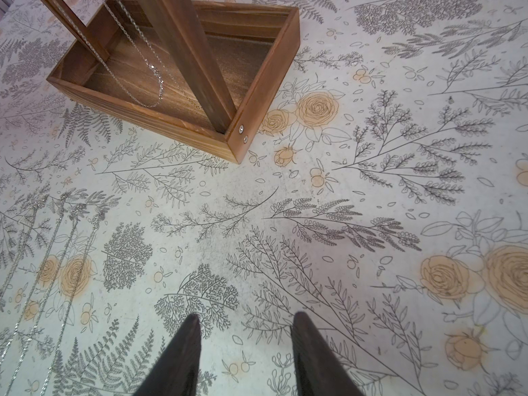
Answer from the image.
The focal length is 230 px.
Operator: How far to the side of the end effector does the brown wooden jewelry display stand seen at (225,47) lie in centimeters? Positive means right.
Robot: -2.7
Operator: How far should I advance the hand so its fingertips are level with the brown wooden jewelry display stand in centimeters?
Robot: 27.1
